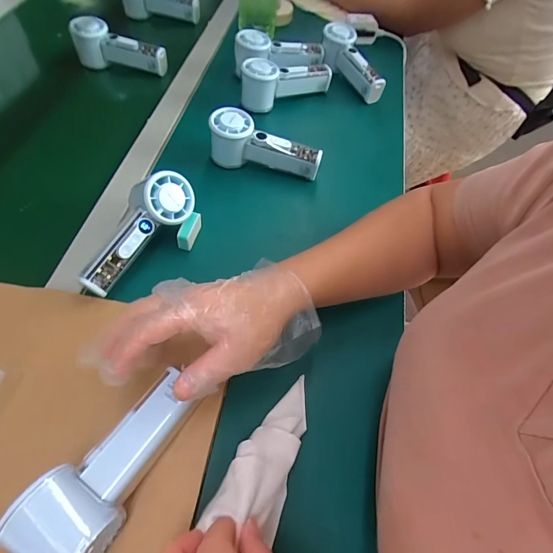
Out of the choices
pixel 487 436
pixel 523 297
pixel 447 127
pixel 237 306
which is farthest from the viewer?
pixel 447 127

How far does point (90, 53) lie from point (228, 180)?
34.3 cm

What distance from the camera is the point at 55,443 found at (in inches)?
13.28

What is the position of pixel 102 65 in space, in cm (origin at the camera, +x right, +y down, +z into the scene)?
(-29.6, -36.0, 61.5)

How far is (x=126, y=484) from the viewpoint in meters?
0.262

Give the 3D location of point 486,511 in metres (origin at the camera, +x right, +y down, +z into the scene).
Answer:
(0.102, 0.115, 0.175)

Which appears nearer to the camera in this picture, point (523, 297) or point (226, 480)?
point (523, 297)

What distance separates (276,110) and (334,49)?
0.507ft

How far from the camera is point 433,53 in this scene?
33.00 inches

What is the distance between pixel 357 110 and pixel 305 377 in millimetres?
474

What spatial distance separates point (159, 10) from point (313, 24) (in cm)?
33.2

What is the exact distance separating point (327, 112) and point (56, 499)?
612 mm

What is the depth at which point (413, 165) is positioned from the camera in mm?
931

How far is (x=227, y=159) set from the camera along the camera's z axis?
48.7 cm

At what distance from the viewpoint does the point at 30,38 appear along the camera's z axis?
0.929 m

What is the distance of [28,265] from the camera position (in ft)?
3.449

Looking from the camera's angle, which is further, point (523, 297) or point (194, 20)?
point (194, 20)

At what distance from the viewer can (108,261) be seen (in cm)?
36.9

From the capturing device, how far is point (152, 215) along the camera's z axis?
0.383 meters

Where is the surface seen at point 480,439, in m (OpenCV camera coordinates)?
(0.111, 0.089, 0.195)

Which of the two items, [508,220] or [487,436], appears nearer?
[487,436]

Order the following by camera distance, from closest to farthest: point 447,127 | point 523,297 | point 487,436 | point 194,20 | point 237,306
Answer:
1. point 487,436
2. point 523,297
3. point 237,306
4. point 194,20
5. point 447,127

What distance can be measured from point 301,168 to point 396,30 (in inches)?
19.06
